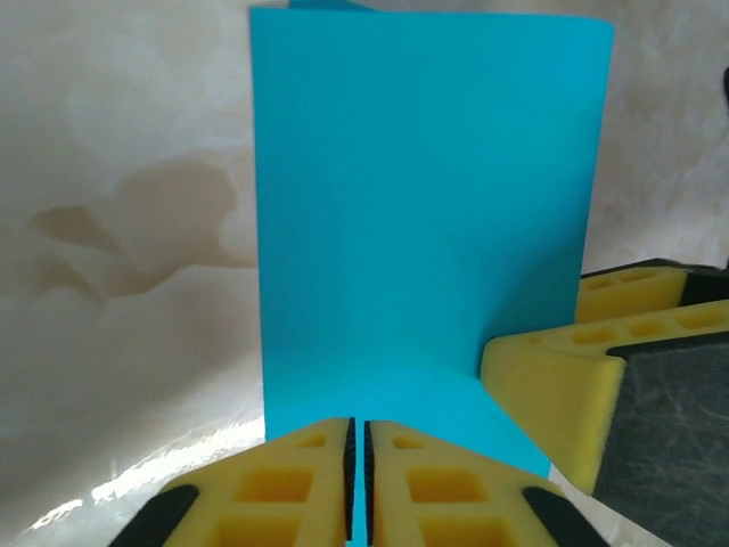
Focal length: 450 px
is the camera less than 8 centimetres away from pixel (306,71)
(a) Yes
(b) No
b
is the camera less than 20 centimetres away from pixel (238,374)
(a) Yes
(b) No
a
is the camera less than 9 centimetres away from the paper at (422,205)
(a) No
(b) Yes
a
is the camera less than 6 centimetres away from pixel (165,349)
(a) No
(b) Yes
a
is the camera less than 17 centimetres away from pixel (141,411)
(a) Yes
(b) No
a
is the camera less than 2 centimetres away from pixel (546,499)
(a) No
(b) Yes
a
